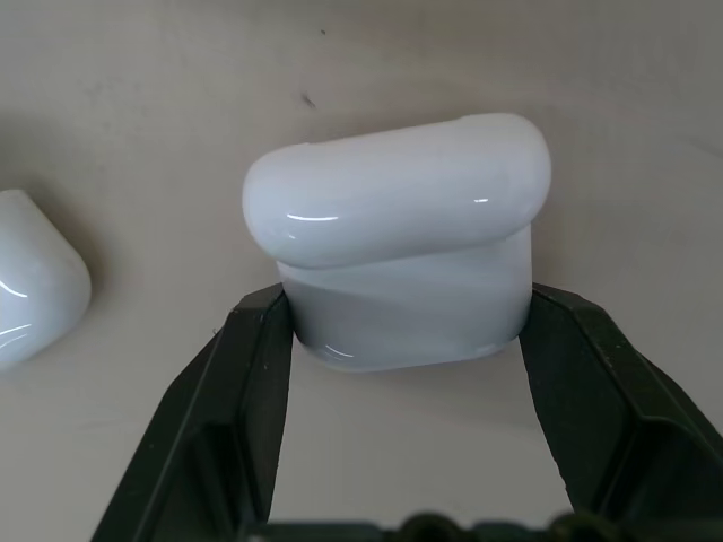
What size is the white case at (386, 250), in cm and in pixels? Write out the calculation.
Real size ≈ 4.7 cm
Endpoints: (279, 269), (529, 227)
Size in pixels = √((529 - 279)² + (269 - 227)²) = 254 px
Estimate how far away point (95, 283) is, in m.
0.108
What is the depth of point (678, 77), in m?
0.086
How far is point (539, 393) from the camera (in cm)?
8.6
